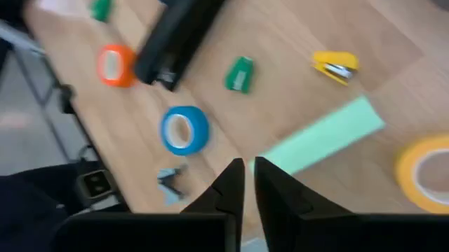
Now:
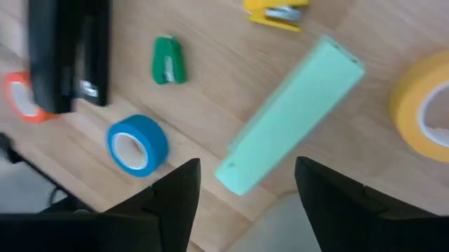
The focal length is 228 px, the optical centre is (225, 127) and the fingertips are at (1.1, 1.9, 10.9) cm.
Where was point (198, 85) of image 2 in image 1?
[254, 99]
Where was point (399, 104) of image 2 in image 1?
[402, 157]
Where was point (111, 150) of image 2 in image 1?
[163, 126]
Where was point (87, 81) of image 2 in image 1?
[168, 69]
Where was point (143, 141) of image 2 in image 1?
[195, 127]
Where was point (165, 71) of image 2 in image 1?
[235, 81]
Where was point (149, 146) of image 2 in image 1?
[197, 133]
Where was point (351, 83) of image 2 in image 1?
[369, 130]
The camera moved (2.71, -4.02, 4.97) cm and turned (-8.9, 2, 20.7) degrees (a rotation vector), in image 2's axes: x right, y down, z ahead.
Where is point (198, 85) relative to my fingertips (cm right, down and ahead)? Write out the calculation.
Match in image 1: (254, 99)
Lens distortion: small
Without the rotation = (254, 99) rotated by (8.9, -2, -20.7) degrees = (228, 56)
Parallax in x = 228 - 198 = 30 px
Pixels from centre = 228 - 225 = 3 px
Depth = (focal length × move right - pixels from centre × move ahead) / parallax = (228 × 2.71 - 3 × 4.97) / 30 = (617.88 - 14.91) / 30 = 602.97 / 30 = 20.1 cm
Right of the camera = (x - centre x) × depth / focal length = (198 - 225) × 20.1 / 228 = -2.4 cm
Down from the camera = (y - centre y) × depth / focal length = (85 - 127) × 20.1 / 228 = -3.7 cm
Offset = (right, down, depth) - fingertips = (-2.4, -3.7, 20.1) - (1.1, 1.9, 10.9) = (-3.5, -5.6, 9.2) cm
Between the fingers? no
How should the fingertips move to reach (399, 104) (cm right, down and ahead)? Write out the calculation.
Match in image 1: (402, 157)
Lens distortion: small
Without the rotation = (402, 157) rotated by (8.9, -2, -20.7) degrees = (385, 60)
Parallax in y = 60 - 104 = -44 px
Pixels from centre = 60 - 127 = -67 px
Depth = (focal length × move down - pixels from centre × move ahead) / parallax = (228 × (-4.02) - (-67) × 4.97) / (-44) = (-916.56 - (-332.99)) / (-44) = -583.57 / (-44) = 13.3 cm
Right of the camera ≈ 10.3 cm
Down from the camera ≈ -1.3 cm
Offset = (right, down, depth) - fingertips = (10.3, -1.3, 13.3) - (1.1, 1.9, 10.9) = (9.2, -3.2, 2.4) cm
Between the fingers? no
